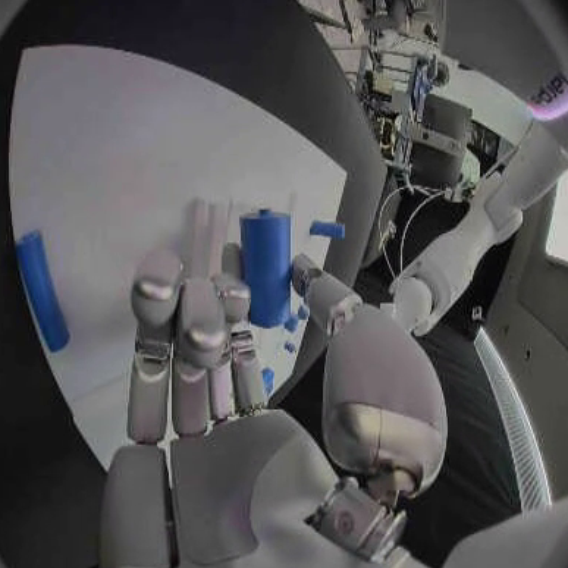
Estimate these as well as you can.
**Seen from the camera, which is farther off, the surface at (341, 261) or the surface at (308, 405)?
(A) the surface at (341, 261)
(B) the surface at (308, 405)**
B

**The surface at (385, 132) — depth?
(A) 237.1 cm
(B) 603.4 cm
(C) 378.3 cm
(D) 148.6 cm**
D

**As seen in the photo, which lies farther from the camera: the surface at (284, 376) or the surface at (295, 322)?
(A) the surface at (284, 376)
(B) the surface at (295, 322)**
A

